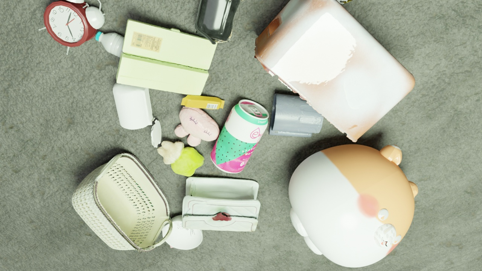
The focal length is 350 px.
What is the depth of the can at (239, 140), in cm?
80.3
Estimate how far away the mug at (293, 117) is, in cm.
78.2
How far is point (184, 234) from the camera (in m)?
0.971
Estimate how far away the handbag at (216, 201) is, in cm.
90.8
